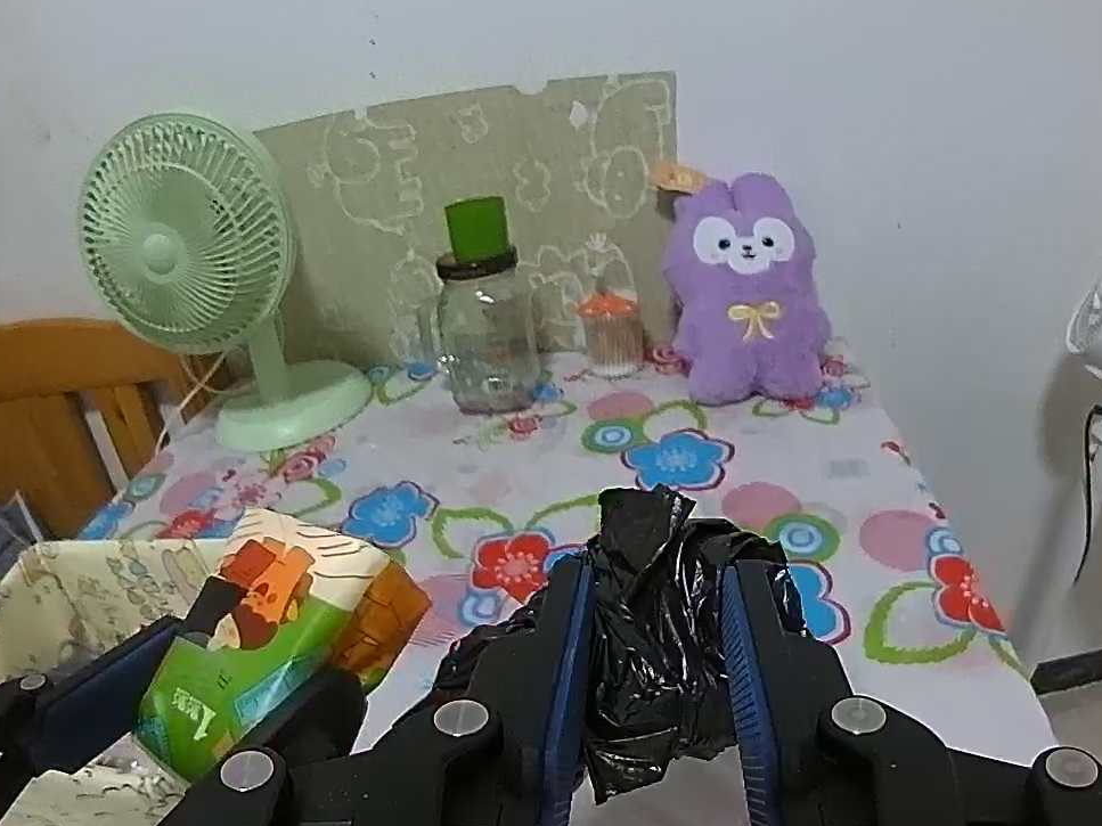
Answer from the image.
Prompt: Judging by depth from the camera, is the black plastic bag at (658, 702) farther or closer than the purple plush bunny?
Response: Closer

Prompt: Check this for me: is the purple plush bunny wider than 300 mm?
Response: No

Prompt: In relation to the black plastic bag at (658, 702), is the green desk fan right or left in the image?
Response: Left

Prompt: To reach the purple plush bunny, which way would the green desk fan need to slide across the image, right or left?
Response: Right

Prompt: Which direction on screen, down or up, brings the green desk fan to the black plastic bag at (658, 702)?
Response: Down

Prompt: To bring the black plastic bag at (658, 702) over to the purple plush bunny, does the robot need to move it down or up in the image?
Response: Up

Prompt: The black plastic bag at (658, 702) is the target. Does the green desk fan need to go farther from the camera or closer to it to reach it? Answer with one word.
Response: Closer

